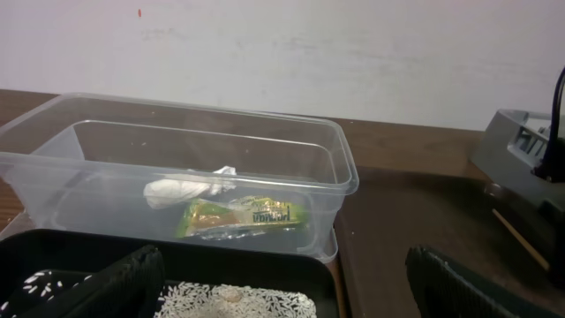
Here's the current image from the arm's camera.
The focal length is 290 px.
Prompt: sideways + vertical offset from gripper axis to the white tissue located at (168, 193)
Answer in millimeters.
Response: left by 102 millimeters; down by 64 millimeters

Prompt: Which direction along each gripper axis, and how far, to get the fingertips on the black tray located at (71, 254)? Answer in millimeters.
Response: left by 182 millimeters; down by 108 millimeters; forward by 111 millimeters

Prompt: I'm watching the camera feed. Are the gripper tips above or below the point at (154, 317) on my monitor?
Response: above

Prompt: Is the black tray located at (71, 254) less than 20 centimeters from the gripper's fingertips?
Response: no

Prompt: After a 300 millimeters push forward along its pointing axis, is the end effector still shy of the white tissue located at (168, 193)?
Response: no

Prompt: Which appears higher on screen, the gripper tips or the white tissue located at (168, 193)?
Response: the white tissue located at (168, 193)

